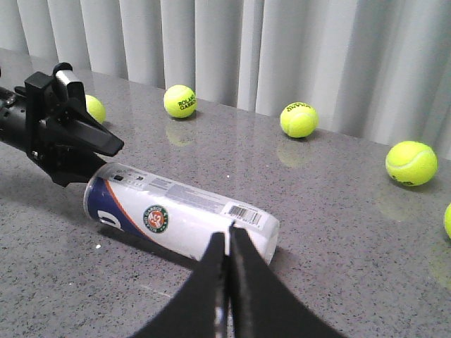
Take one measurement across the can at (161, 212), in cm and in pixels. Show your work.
Physical size ≈ 20.9 cm
Opposite edges: (85, 189), (274, 248)
Size in pixels = sqrt((274 - 85)^2 + (248 - 189)^2) = 198 px
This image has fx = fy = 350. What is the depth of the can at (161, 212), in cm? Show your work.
Depth = focal length * physical size / size in pixels = 350 * 20.9 / 198 = 36.9 cm
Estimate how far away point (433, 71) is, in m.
0.588
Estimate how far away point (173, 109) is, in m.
0.700
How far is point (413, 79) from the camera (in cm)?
60.1
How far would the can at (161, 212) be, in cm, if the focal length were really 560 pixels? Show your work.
Depth = focal length * physical size / size in pixels = 560 * 20.9 / 198 = 59.1 cm
